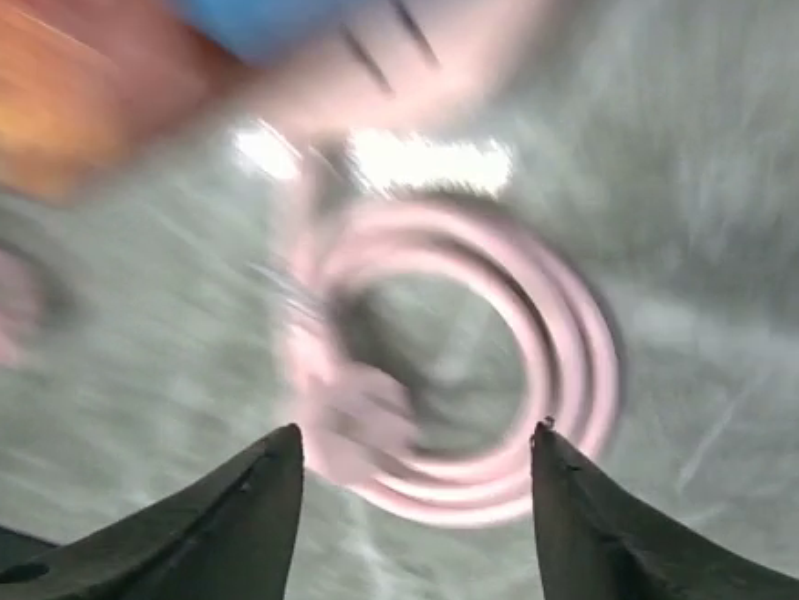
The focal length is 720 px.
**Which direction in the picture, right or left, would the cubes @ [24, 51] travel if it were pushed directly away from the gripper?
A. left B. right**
A

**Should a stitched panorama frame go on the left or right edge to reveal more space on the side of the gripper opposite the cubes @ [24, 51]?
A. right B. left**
A

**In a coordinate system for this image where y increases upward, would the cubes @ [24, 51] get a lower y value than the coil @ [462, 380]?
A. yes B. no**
B

